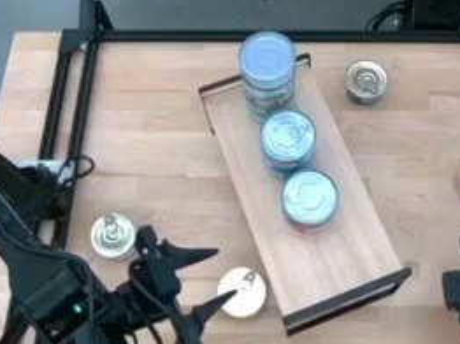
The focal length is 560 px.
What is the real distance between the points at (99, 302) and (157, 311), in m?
0.069
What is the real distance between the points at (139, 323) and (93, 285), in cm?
8.4
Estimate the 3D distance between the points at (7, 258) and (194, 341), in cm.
23.1
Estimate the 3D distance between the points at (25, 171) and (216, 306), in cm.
40.7
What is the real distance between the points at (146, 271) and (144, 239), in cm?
7.7
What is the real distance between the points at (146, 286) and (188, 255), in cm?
9.6
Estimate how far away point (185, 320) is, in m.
0.684
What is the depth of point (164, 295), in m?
0.639
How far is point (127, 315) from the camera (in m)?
0.663
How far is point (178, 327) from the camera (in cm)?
69.2
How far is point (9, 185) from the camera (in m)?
0.846
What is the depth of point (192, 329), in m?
0.670
